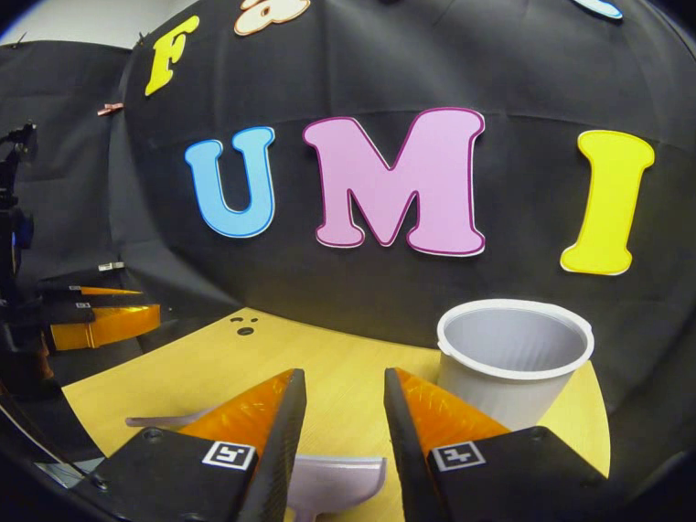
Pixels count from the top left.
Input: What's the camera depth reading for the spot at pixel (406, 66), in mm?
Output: 408 mm.
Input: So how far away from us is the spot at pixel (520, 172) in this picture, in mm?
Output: 423 mm.
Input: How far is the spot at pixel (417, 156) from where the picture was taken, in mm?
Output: 489 mm.
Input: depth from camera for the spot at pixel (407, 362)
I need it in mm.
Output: 651 mm.
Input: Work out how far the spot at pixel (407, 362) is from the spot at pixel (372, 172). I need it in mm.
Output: 491 mm.
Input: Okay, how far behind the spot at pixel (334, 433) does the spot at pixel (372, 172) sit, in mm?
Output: 103 mm.
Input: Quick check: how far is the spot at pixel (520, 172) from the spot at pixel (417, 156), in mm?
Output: 191 mm.
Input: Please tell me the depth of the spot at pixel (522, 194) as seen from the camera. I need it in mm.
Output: 440 mm.
